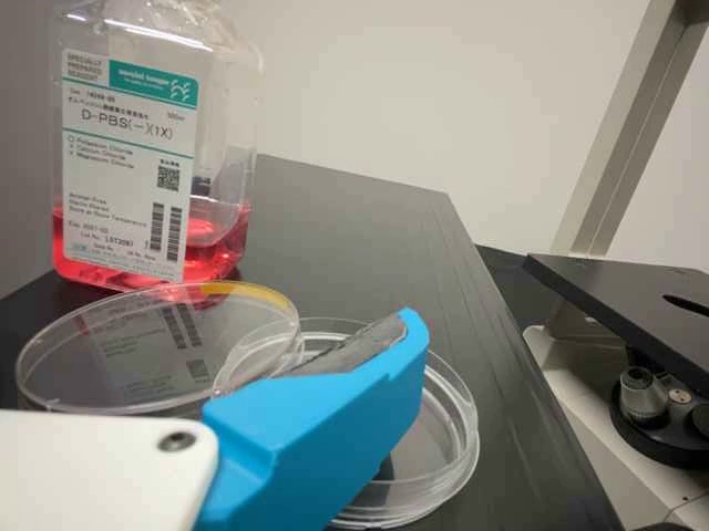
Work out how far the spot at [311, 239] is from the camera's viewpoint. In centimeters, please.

30.7

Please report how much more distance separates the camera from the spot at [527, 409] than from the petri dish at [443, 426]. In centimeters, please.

2.7

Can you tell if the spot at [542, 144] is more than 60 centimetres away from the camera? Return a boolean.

true

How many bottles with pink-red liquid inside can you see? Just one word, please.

One

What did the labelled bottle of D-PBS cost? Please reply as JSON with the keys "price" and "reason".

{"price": null, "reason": "The photo can't show what the bottle cost."}

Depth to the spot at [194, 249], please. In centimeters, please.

20.3

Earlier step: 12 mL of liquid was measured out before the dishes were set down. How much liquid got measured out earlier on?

12 mL

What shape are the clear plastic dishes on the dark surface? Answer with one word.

Round

